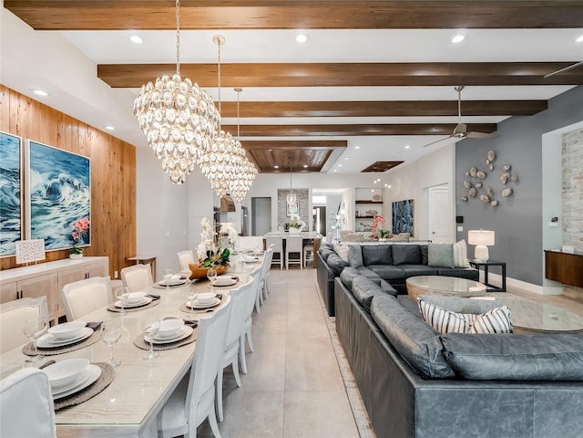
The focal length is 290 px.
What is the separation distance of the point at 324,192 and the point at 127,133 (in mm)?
8762

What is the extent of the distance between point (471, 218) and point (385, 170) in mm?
4193

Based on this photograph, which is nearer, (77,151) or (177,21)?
(177,21)

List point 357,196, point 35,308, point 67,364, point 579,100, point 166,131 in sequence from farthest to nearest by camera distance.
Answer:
point 357,196
point 579,100
point 166,131
point 35,308
point 67,364

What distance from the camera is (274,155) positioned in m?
8.10

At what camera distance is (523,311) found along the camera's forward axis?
276 centimetres

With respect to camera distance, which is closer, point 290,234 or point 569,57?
point 569,57

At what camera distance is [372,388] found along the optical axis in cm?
179

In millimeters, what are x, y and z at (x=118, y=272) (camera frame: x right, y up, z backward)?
(-3011, -930, -5043)

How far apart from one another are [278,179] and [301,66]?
23.6ft

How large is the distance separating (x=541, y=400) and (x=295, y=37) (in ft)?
10.7

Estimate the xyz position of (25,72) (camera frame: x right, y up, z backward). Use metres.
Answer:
(-2.50, 1.37, -2.71)

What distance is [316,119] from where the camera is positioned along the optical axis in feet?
17.6

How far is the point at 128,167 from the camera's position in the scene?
5.45m

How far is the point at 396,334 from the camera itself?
4.90ft

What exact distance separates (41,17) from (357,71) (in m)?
3.00

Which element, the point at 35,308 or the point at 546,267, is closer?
the point at 35,308

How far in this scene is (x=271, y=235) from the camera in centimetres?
760

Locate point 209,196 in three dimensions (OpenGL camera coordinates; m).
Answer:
(-2.12, 0.57, -7.43)

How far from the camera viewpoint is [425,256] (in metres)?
5.32

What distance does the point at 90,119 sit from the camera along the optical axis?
406 cm

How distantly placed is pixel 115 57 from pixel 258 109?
2.00 m

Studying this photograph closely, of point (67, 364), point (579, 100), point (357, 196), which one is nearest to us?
point (67, 364)
